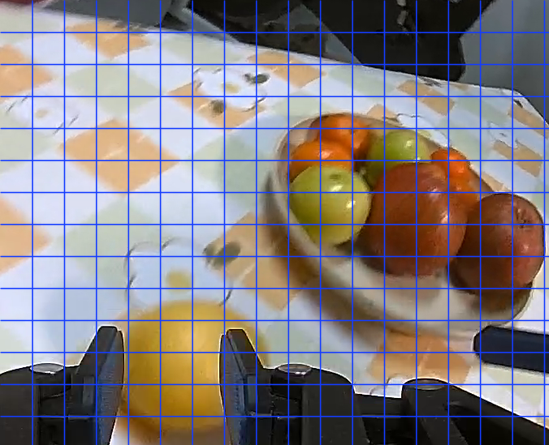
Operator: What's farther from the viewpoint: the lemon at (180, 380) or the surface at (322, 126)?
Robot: I think the surface at (322, 126).
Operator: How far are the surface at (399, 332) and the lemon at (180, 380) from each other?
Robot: Roughly 0.163 m in a straight line.
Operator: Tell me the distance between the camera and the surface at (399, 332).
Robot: Close to 0.341 m.
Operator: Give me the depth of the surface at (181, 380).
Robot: About 0.218 m from the camera.
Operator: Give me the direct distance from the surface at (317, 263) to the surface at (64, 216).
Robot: approx 0.137 m
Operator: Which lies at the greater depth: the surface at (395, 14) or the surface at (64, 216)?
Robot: The surface at (395, 14) is more distant.
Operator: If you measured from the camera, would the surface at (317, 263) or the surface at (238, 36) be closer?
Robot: The surface at (317, 263).
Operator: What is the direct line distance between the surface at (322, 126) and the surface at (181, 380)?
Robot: My estimate is 0.244 m.
